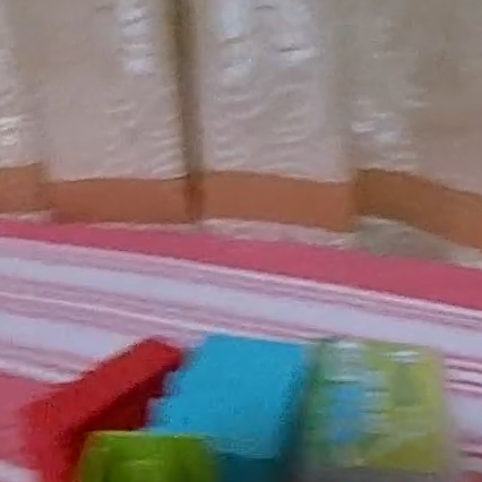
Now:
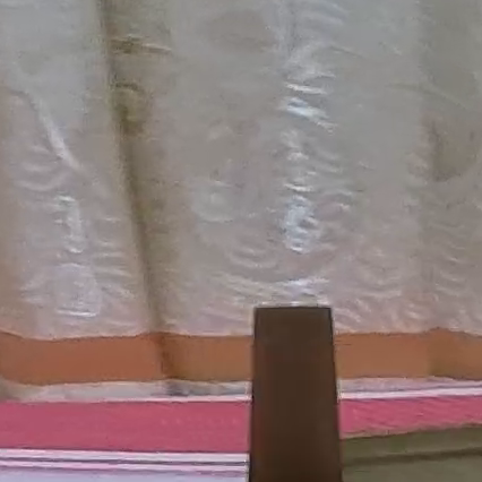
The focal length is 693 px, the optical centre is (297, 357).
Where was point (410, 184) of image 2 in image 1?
out of view
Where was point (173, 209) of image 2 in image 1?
out of view
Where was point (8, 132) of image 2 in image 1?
out of view
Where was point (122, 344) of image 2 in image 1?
out of view
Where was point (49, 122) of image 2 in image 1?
out of view
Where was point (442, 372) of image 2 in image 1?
out of view
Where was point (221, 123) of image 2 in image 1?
out of view
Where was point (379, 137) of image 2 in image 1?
out of view
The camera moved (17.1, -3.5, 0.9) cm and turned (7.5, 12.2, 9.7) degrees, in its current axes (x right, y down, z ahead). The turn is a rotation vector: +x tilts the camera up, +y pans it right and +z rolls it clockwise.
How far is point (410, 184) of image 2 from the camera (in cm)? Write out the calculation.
Match in image 1: out of view, so can't triangulate
Depth by eye ≈ 35.5 cm
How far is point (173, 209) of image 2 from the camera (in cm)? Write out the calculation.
Match in image 1: out of view, so can't triangulate
Depth by eye ≈ 36.1 cm
